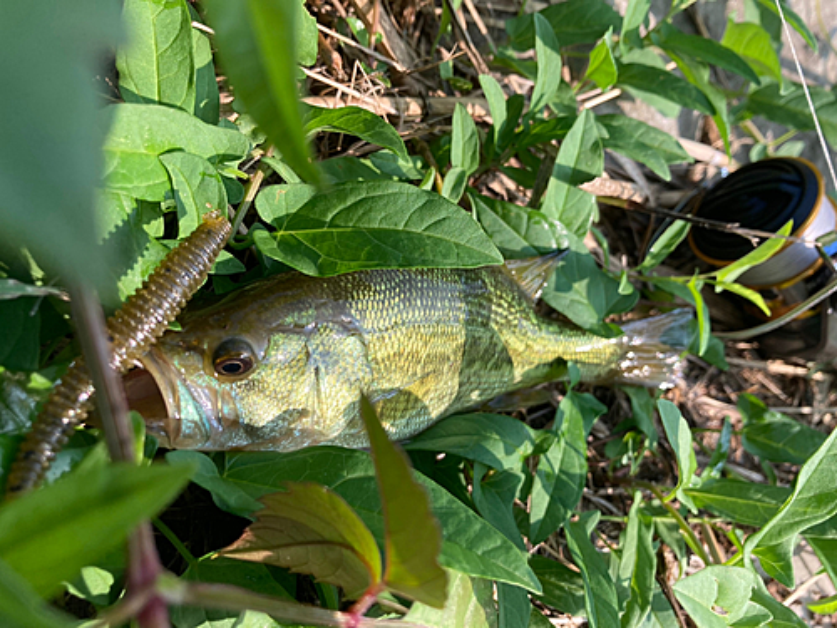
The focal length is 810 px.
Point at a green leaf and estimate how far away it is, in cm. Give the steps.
Position in the image: (365, 501)
Edges: (168, 454), (523, 555)
Apparent size = sqrt((523 - 168)**2 + (555 - 454)**2) = 369 px
Actual size ~ 12.1 cm
Depth = focal length * actual size / apparent size = 810 * 12.1 / 369 = 26.6 cm
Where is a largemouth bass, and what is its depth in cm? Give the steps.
Position in the image: (372, 352)
Edges: (126, 382), (683, 327)
Apparent size = sqrt((683 - 126)**2 + (382 - 327)**2) = 560 px
Actual size ~ 21.9 cm
Depth = focal length * actual size / apparent size = 810 * 21.9 / 560 = 31.7 cm
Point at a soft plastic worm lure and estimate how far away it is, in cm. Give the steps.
Position in the image: (124, 345)
Edges: (7, 493), (225, 218)
Apparent size = sqrt((225 - 7)**2 + (493 - 218)**2) = 351 px
Actual size ~ 10.7 cm
Depth = focal length * actual size / apparent size = 810 * 10.7 / 351 = 24.7 cm
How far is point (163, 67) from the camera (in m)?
0.268
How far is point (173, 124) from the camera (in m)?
0.260
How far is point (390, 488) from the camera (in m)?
0.181
